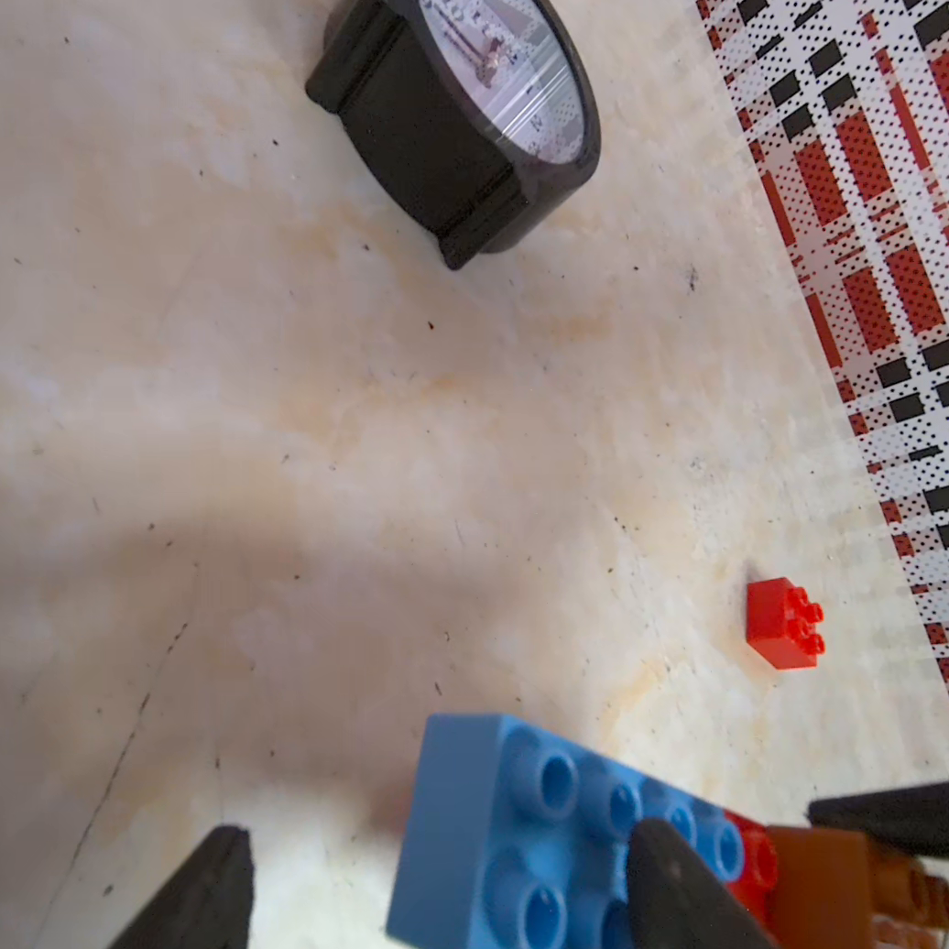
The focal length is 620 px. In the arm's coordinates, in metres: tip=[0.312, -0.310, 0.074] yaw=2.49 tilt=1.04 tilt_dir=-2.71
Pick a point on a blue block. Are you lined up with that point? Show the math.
Blue block: pixel (507, 902)
Going straight down, the gripper lands at: (434, 854)
Gap right in the image: about 0.002 m
Gap up in the image: about -0.004 m
Image right, in the arm's axes = (cos(yaw), sin(yaw)) = (cos(2.49), sin(2.49)) = (-0.795, 0.606)
Image up, in the arm's axes = (-sin(yaw), cos(yaw)) = (-0.606, -0.795)
Move = gap right * image right + gap up * image up = 0.002 * (-0.795, 0.606) + (-0.004) * (-0.606, -0.795) = (0.001, 0.004) m
Target = tip + move = (0.312, -0.310) + (0.001, 0.004) = (0.313, -0.306) m
Distance to move = sqrt(0.001^2 + 0.004^2) = 0.004 m
Lined up (within 0.02 m)? 0.004 < 0.02, so yes
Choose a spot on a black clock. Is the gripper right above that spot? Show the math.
Black clock: pixel (452, 81)
Going straight down, the gripper lands at: (434, 854)
Gap right in the image: about 0.020 m
Gap up in the image: about 0.200 m
Image right, in the arm's axes = (cos(yaw), sin(yaw)) = (cos(2.49), sin(2.49)) = (-0.795, 0.606)
Image up, in the arm's axes = (-sin(yaw), cos(yaw)) = (-0.606, -0.795)
Move = gap right * image right + gap up * image up = 0.020 * (-0.795, 0.606) + 0.200 * (-0.606, -0.795) = (-0.137, -0.147) m
Target = tip + move = (0.312, -0.310) + (-0.137, -0.147) = (0.175, -0.457) m
Distance to move = sqrt((-0.137)^2 + (-0.147)^2) = 0.201 m
Lined up (within 0.02 m)? 0.201 >= 0.02, so no
